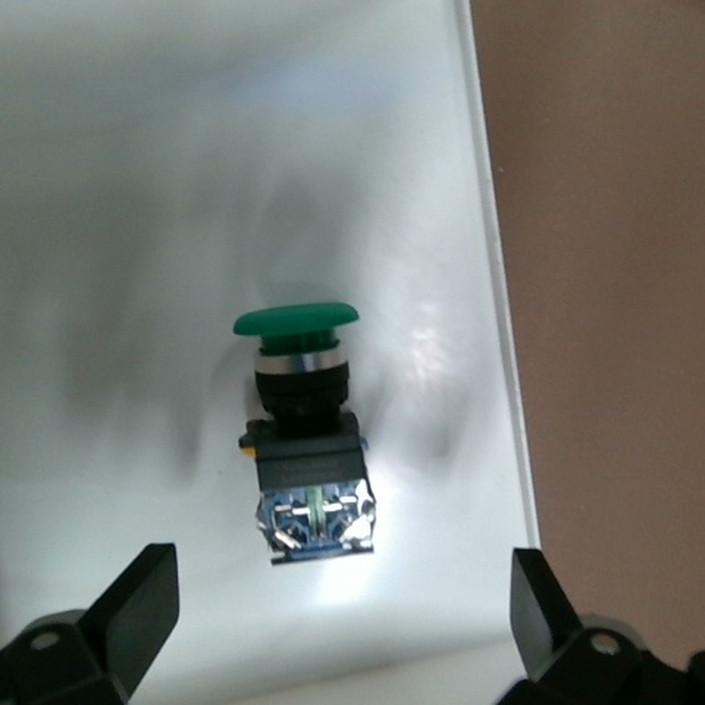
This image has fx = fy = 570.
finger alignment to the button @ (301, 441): 1.6 cm left, 3.1 cm up.
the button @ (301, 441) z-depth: 17.7 cm.
